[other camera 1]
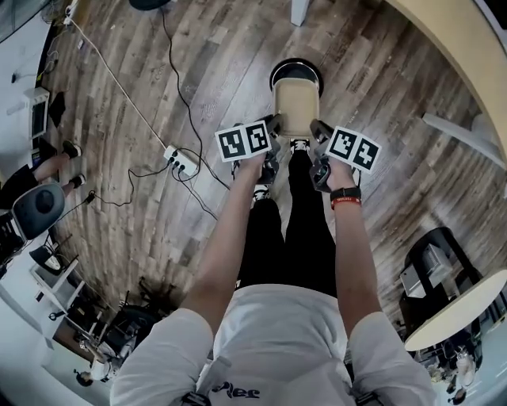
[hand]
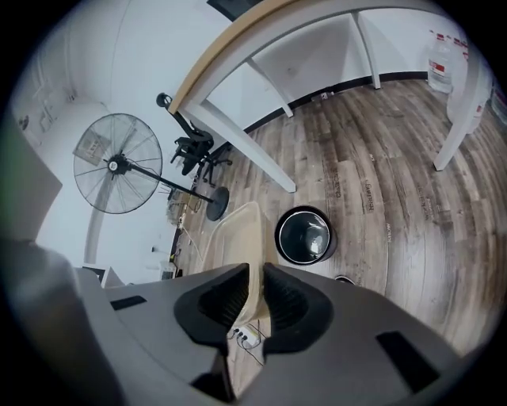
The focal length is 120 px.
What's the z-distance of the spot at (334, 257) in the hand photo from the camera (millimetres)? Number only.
552

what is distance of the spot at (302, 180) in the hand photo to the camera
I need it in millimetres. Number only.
830

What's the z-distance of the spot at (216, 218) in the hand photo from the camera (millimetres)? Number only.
1379

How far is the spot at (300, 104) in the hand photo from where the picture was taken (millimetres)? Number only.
1131

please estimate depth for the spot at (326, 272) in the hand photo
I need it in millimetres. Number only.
548

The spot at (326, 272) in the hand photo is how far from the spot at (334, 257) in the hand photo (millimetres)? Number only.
91

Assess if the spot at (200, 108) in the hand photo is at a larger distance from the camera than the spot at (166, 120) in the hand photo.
No.

